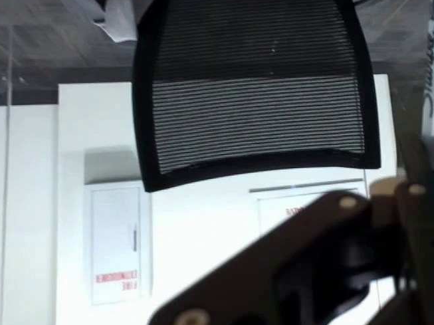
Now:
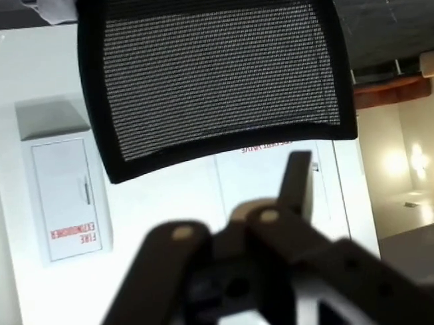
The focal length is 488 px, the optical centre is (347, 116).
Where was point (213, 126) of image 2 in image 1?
[245, 145]
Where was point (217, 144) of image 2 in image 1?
[248, 163]
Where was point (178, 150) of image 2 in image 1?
[212, 166]
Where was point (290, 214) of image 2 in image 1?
on the gripper
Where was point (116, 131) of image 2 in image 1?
[156, 141]
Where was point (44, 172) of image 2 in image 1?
[100, 216]
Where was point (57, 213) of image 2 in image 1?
[105, 258]
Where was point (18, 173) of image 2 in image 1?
[77, 215]
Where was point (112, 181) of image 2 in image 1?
[147, 189]
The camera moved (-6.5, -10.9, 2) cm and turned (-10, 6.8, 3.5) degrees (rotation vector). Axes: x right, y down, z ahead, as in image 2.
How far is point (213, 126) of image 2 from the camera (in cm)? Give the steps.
Same point in image 1: (245, 145)
Lens distortion: small
Without the rotation = (245, 145) rotated by (10, -6.8, -3.5) degrees = (181, 67)
Parallax in y = 67 - 126 = -59 px
Pixels from centre = 67 - 116 = -49 px
Depth = (focal length × move down - pixels from centre × move ahead) / parallax = (488 × (-10.9) - (-49) × 2) / (-59) = (-5319.2 - (-98)) / (-59) = -5221.2 / (-59) = 88.5 cm
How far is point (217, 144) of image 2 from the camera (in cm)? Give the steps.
Same point in image 1: (248, 163)
Lens distortion: small
Without the rotation = (248, 163) rotated by (10, -6.8, -3.5) degrees = (187, 86)
Parallax in y = 86 - 144 = -58 px
Pixels from centre = 86 - 116 = -30 px
Depth = (focal length × move down - pixels from centre × move ahead) / parallax = (488 × (-10.9) - (-30) × 2) / (-58) = (-5319.2 - (-60)) / (-58) = -5259.2 / (-58) = 90.7 cm
